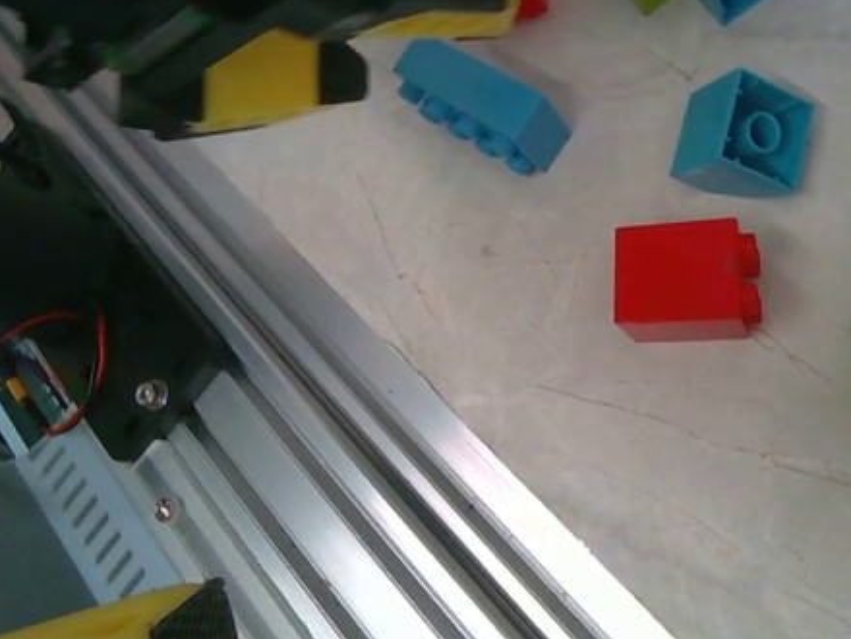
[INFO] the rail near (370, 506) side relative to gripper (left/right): Left
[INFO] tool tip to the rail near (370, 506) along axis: 162mm
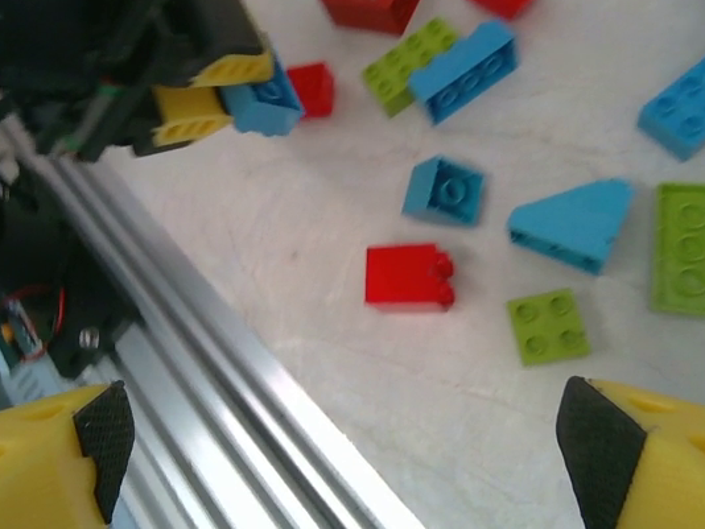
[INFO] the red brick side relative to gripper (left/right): Right
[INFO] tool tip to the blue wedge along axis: 151mm
